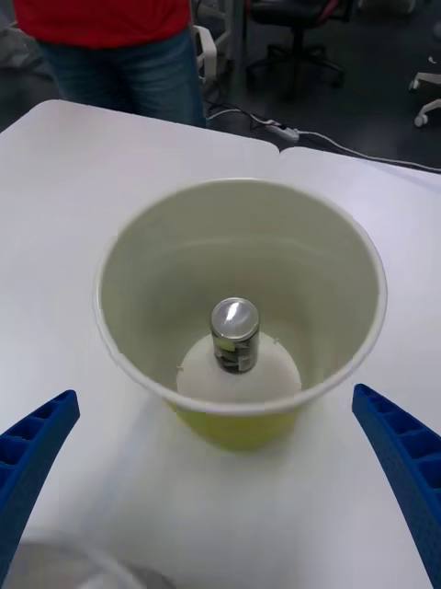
### Ignore everything else; how wide is the small silver can? Round it.
Approximately 5 cm.

